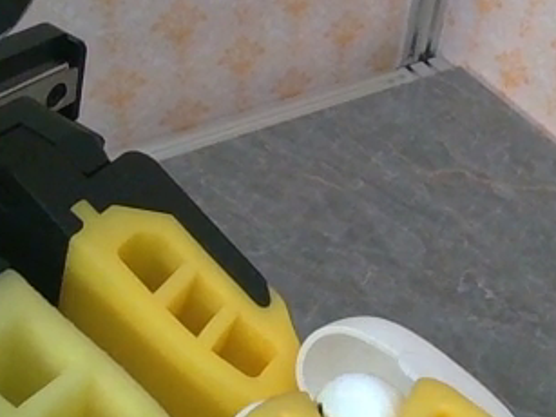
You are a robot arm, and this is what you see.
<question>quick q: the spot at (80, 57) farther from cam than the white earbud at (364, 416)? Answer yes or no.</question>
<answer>yes</answer>
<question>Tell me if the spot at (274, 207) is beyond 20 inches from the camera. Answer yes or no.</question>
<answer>yes</answer>
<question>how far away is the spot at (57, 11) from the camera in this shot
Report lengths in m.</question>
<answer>0.674 meters</answer>
